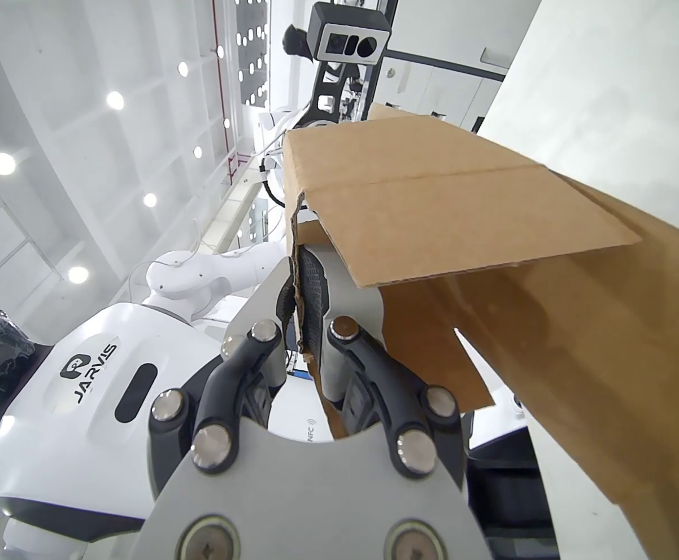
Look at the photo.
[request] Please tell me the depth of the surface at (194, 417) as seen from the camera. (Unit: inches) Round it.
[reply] The camera sees the surface at (194, 417) at a depth of 3in.
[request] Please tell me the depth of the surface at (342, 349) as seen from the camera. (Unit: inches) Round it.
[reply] The camera sees the surface at (342, 349) at a depth of 3in.
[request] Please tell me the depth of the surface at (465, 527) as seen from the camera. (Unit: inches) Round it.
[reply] The camera sees the surface at (465, 527) at a depth of 2in.
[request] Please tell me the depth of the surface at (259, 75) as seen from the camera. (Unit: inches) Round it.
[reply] The camera sees the surface at (259, 75) at a depth of 212in.
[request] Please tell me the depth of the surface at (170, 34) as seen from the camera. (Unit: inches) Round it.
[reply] The camera sees the surface at (170, 34) at a depth of 145in.
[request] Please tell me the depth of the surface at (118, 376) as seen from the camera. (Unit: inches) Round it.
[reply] The camera sees the surface at (118, 376) at a depth of 12in.
